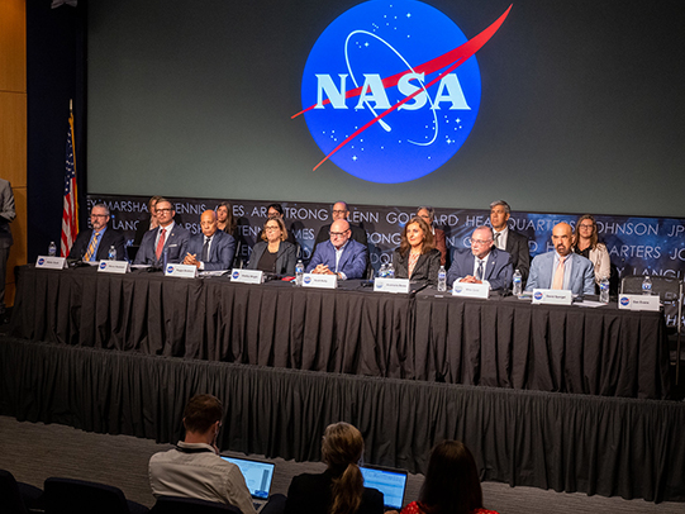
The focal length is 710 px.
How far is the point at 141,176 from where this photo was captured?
8.46 m

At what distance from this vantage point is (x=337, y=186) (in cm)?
785

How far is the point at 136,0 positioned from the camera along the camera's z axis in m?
8.28

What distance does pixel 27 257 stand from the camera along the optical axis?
7613 millimetres

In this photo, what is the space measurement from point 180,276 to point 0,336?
154 centimetres

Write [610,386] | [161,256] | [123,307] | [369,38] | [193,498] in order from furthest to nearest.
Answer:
1. [369,38]
2. [161,256]
3. [123,307]
4. [610,386]
5. [193,498]

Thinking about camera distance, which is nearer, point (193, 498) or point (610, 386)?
point (193, 498)

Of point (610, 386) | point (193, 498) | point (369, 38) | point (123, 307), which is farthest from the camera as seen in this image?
point (369, 38)

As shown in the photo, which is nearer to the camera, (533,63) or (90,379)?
(90,379)

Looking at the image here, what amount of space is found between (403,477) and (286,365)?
1.96 m

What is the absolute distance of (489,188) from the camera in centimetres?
744

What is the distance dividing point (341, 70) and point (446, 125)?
51.7 inches

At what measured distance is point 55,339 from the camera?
209 inches

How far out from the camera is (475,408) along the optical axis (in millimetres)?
4343

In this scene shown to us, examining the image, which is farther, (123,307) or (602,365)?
(123,307)

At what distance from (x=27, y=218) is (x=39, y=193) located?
0.38 meters

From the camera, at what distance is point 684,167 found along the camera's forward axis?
6.93 meters

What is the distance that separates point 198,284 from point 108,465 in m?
1.32

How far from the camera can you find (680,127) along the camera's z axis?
6901 millimetres

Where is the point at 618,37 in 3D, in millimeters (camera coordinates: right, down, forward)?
(2720, -2165, 6980)

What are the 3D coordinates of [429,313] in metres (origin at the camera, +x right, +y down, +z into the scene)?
(0.56, 0.36, 4.58)

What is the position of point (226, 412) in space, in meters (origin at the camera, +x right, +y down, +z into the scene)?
(-0.77, 1.03, 4.69)

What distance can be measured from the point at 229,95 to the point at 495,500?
18.3 ft
